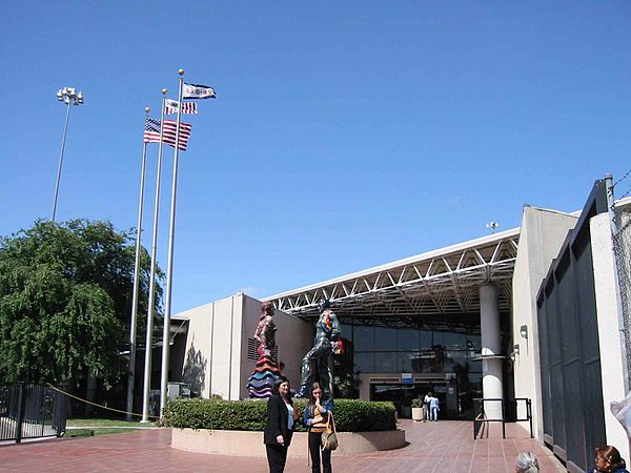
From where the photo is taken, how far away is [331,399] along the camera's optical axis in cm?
1445

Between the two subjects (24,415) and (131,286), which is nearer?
(24,415)

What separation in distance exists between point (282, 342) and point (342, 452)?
2224 cm

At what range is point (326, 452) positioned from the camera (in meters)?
9.68

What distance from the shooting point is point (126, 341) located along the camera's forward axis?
34062mm

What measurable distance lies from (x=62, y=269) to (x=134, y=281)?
360 cm

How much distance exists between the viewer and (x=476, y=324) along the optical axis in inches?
1688

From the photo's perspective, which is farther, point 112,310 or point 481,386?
point 481,386

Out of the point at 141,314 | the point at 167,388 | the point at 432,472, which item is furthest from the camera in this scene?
the point at 141,314

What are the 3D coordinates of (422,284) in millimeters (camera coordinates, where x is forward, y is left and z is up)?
(33000, -5431, -2435)

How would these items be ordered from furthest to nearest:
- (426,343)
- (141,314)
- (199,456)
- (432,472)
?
1. (426,343)
2. (141,314)
3. (199,456)
4. (432,472)

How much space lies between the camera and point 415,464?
13.6m

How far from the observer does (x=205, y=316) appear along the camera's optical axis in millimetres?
34500

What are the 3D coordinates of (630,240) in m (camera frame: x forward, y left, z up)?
(6.62, -3.21, -0.04)

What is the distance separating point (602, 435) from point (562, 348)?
145 inches

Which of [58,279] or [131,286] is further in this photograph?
[131,286]

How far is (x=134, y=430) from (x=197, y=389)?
10316mm

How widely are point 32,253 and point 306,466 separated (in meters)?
24.1

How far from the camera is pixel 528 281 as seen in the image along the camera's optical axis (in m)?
18.9

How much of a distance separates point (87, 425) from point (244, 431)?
47.4 feet

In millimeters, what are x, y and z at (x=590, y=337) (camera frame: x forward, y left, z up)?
(7996, -3390, -1251)

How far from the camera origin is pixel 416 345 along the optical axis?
42469 mm

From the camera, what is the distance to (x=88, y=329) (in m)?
30.1
